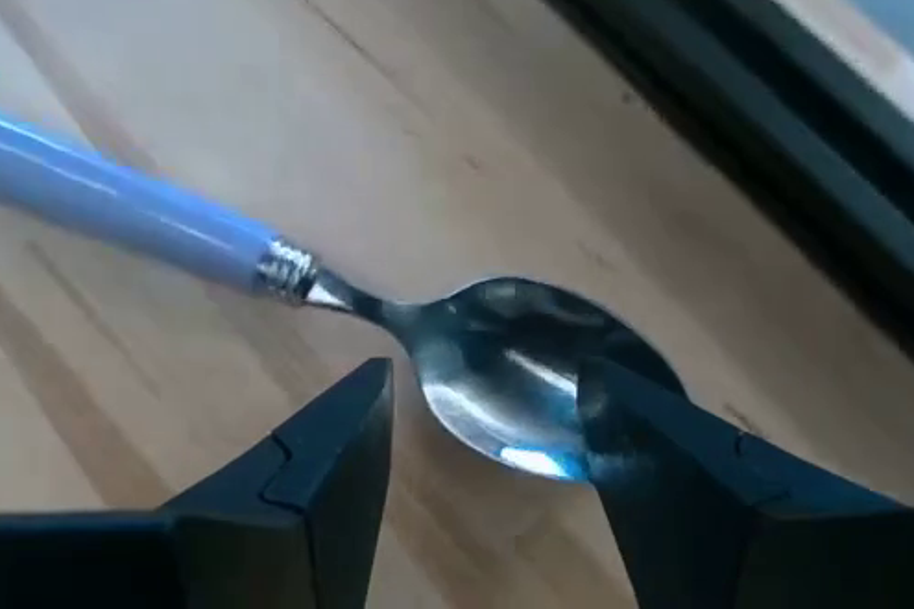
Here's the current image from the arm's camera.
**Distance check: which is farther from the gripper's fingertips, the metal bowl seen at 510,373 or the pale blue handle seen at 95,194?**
pale blue handle

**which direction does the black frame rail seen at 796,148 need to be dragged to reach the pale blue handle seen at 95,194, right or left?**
left

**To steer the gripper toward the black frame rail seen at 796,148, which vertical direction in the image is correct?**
up

